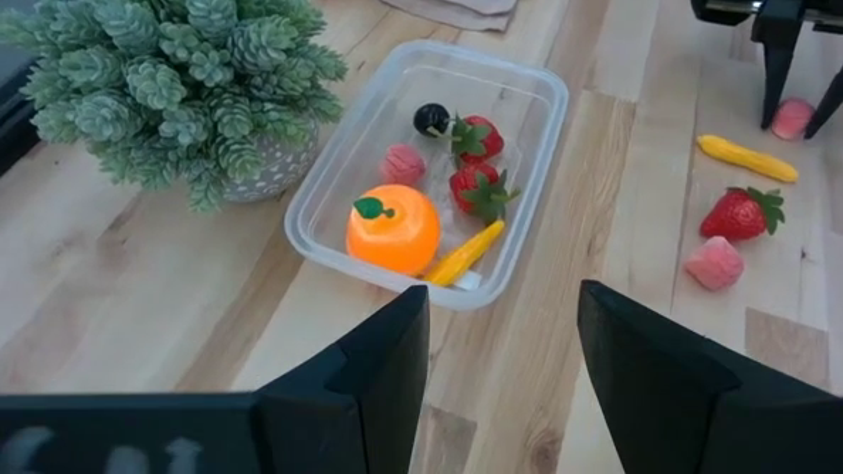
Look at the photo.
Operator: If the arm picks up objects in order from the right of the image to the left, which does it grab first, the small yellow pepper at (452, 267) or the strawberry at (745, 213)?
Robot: the strawberry
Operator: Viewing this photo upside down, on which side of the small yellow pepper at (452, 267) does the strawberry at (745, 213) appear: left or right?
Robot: left
